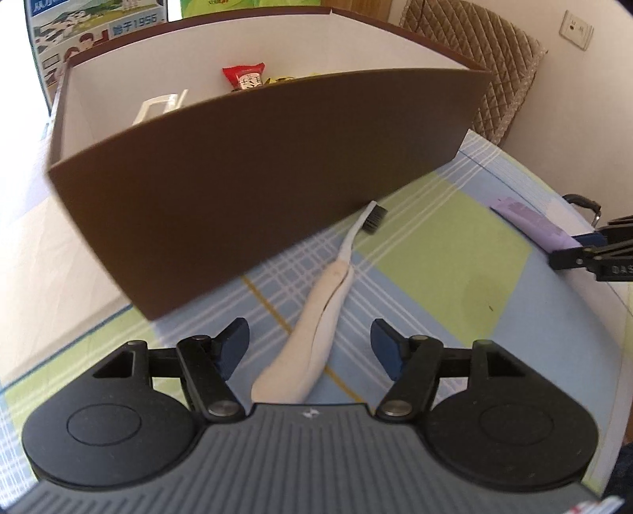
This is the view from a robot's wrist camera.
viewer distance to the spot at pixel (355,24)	29.5 cm.
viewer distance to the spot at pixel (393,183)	23.7 cm.
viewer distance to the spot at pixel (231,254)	16.2 cm.
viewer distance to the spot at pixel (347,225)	22.3 cm.
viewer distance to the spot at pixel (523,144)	65.1 cm.
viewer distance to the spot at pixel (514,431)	4.3 cm.
